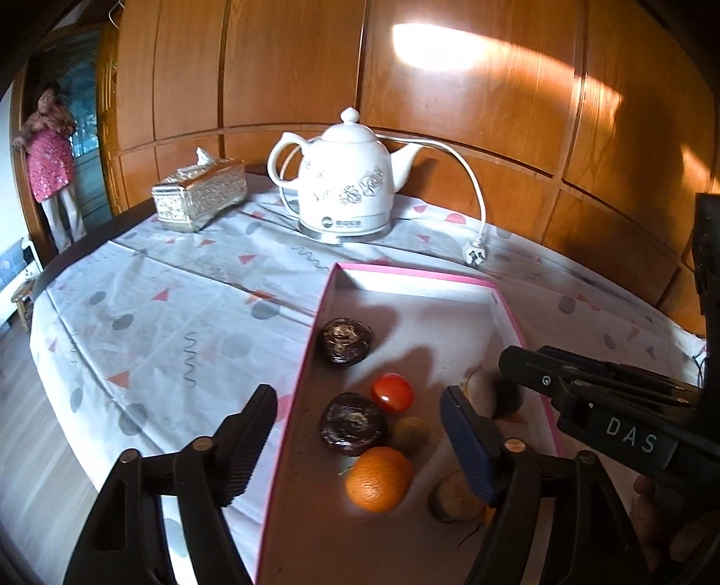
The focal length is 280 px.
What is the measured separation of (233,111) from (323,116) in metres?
0.255

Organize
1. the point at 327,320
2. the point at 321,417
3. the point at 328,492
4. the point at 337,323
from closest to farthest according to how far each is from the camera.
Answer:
the point at 328,492 → the point at 321,417 → the point at 337,323 → the point at 327,320

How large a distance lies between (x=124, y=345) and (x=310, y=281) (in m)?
0.227

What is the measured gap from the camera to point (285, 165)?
476mm

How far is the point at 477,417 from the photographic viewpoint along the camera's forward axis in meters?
0.086

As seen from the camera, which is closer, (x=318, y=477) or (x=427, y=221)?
(x=318, y=477)

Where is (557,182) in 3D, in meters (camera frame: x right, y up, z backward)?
(0.359, 0.234, -0.356)

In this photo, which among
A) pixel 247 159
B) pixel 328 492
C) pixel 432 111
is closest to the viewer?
pixel 328 492

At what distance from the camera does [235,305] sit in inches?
10.82

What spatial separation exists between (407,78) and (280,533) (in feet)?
1.973

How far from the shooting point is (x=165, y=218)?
1.340ft

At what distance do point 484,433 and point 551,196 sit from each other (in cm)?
49.9

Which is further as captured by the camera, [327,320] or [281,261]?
[281,261]

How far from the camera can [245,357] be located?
0.225 meters

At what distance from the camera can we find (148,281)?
0.983 feet

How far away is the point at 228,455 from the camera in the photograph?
2.73 inches

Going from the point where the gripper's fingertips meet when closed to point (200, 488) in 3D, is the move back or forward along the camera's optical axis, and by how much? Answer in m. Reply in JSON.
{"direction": "back", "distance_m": 0.077}

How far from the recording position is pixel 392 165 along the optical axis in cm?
36.0

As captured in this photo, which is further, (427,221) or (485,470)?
(427,221)

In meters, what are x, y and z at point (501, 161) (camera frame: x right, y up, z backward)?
(0.252, 0.266, -0.381)

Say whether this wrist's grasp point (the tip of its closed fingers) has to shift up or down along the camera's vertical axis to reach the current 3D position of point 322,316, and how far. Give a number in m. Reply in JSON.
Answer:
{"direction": "up", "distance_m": 0.033}

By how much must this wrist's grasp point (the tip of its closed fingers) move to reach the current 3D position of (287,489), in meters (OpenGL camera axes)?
(-0.042, -0.073, -0.011)

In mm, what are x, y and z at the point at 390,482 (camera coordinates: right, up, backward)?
(17, -86, -122)

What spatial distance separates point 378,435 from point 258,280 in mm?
230

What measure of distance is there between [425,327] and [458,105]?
15.48 inches

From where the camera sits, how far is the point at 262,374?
0.704 ft

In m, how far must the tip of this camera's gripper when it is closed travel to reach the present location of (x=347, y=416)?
0.046
